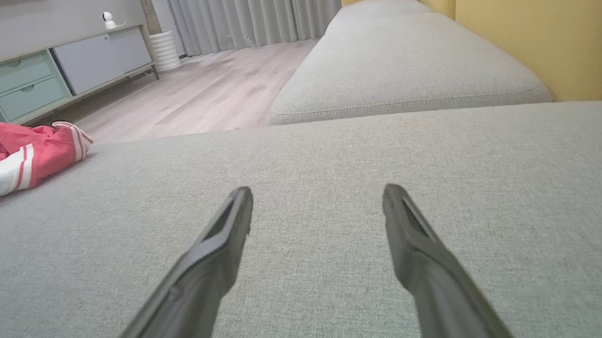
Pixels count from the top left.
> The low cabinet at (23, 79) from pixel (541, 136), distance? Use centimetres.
around 249.3 cm
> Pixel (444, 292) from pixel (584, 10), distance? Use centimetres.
around 65.9 cm
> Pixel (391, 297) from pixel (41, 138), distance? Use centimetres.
around 55.7 cm
